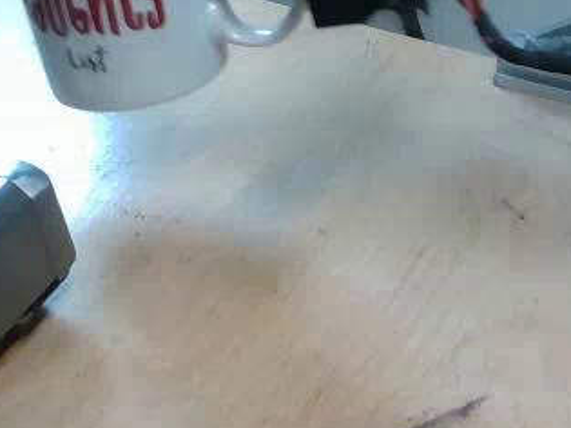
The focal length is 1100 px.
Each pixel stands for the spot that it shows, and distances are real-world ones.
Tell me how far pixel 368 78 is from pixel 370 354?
9.05 inches

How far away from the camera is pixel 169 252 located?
0.466 meters

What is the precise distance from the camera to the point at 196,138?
544 millimetres

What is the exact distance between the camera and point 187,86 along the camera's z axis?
1.513ft

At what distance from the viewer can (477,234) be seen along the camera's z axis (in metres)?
0.496

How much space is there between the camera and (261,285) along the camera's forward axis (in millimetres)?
453

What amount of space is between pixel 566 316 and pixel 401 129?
156 millimetres

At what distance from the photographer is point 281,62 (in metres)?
0.618

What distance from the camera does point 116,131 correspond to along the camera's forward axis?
544 millimetres

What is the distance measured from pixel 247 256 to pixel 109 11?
0.380ft

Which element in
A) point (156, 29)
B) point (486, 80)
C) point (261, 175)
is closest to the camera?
point (156, 29)

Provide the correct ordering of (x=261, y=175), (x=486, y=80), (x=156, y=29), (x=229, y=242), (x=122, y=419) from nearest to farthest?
(x=122, y=419) → (x=156, y=29) → (x=229, y=242) → (x=261, y=175) → (x=486, y=80)

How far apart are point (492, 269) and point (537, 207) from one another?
0.058 metres

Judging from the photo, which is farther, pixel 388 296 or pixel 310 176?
pixel 310 176

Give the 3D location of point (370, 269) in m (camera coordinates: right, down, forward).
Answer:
(0.036, 0.024, 0.468)

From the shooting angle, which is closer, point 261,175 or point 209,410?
point 209,410

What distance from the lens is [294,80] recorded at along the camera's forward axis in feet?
1.978

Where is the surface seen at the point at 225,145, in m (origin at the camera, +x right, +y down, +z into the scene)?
(-0.029, -0.033, 0.541)

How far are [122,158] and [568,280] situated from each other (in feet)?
0.699

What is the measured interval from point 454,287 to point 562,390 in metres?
0.068

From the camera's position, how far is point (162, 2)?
1.426 ft

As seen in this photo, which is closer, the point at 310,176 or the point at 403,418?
the point at 403,418

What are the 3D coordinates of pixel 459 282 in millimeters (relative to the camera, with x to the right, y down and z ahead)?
(74, 29, 466)
